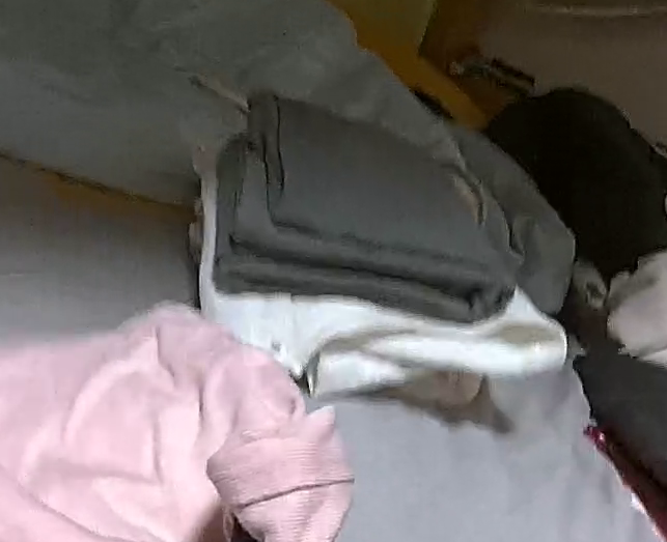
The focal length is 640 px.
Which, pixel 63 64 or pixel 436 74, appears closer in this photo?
pixel 63 64

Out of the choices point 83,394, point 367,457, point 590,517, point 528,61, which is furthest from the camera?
point 528,61

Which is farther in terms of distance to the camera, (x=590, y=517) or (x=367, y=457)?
(x=590, y=517)

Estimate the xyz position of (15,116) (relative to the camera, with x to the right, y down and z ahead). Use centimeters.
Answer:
(-24.5, -12.9, 44.9)

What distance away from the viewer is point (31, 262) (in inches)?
13.08

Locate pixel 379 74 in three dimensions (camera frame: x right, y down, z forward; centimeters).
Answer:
(5.7, -23.8, 74.5)

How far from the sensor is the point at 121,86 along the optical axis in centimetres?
52.0

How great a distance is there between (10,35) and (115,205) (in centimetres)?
20.1

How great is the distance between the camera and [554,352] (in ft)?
1.163

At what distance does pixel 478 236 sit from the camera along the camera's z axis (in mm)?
396

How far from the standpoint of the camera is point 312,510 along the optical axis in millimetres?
105

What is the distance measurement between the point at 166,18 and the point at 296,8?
0.576 feet

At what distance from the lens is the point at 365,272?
1.151 feet

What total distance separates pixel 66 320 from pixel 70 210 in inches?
6.09

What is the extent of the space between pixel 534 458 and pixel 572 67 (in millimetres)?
895

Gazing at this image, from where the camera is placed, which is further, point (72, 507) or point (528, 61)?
point (528, 61)

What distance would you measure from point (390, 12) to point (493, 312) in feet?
3.474

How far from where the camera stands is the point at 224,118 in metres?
0.568

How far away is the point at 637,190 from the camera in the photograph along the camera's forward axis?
0.677 meters

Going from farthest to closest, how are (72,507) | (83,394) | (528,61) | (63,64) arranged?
(528,61), (63,64), (83,394), (72,507)

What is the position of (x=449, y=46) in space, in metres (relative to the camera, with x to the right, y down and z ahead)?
(0.250, -0.480, 1.287)

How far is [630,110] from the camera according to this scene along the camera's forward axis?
98.0cm

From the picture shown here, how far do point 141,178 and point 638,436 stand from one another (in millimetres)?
430
